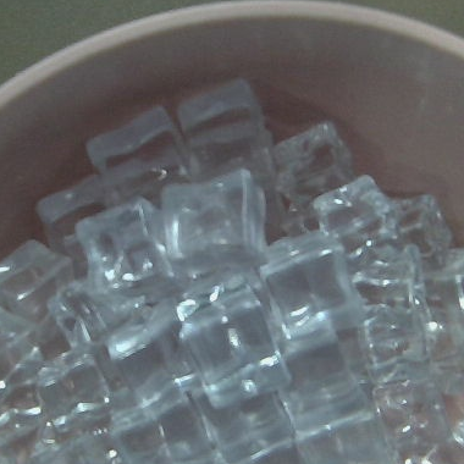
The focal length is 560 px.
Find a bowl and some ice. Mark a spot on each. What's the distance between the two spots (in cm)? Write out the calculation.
Bowl: at (436, 116), depth: about 13.7 cm
Ice: at (137, 158), depth: about 15.3 cm
Offset in the image plane: about 7.3 cm
Depth offset = 15.3 - 13.7 = 1.6 cm
Total distance = sqrt(offset in the image plane^2 + depth offset^2) = sqrt(7.3^2 + 1.6^2) = 7.5 cm
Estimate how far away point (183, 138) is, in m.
0.15
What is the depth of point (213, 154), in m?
0.15
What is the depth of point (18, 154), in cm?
13.5
